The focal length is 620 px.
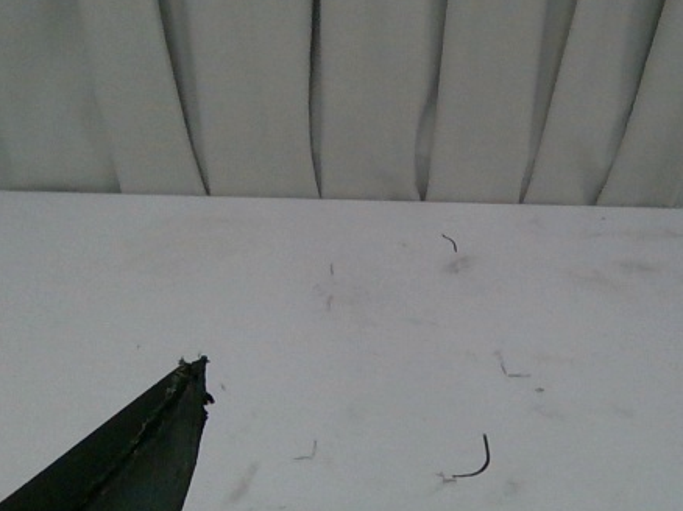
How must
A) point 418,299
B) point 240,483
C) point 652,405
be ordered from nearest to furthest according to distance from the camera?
point 240,483
point 652,405
point 418,299

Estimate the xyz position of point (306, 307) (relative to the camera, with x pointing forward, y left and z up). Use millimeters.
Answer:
(536, 29, -44)

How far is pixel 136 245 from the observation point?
0.618 m

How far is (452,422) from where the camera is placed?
1.386 ft

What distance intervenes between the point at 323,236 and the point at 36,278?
26.1 centimetres

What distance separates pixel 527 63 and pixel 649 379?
305 mm

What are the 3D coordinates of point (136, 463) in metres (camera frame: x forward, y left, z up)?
(0.081, 0.025, -0.026)

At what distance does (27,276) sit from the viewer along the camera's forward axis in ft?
1.904

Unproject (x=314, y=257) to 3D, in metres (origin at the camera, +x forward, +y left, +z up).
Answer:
(0.597, 0.025, -0.002)

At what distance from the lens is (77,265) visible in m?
0.593

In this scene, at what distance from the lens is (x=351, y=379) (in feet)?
1.515

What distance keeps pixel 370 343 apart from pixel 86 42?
385 millimetres

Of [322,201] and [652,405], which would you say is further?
[322,201]

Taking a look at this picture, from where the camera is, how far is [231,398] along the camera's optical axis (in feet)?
1.470

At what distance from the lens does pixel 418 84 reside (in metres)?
0.595

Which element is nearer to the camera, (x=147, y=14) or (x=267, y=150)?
(x=147, y=14)

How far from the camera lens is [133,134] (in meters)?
0.653

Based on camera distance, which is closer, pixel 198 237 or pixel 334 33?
pixel 334 33

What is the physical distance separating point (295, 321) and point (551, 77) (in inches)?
13.31

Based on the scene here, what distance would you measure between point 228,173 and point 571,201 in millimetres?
379

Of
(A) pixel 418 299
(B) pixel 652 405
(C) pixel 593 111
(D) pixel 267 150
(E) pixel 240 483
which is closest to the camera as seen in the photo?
(E) pixel 240 483

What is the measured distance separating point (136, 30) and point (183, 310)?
10.36 inches

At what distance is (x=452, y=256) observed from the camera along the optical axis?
0.597 meters
